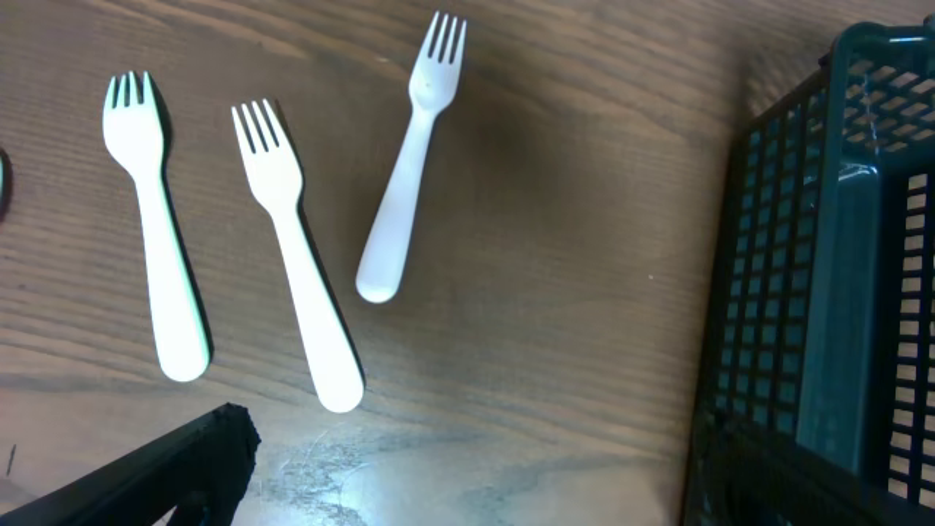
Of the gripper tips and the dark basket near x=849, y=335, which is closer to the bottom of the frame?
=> the gripper tips
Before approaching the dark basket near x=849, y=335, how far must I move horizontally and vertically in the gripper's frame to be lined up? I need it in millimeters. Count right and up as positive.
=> [224, -88]
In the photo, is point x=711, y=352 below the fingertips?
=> no
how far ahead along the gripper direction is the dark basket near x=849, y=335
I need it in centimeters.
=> 16.1
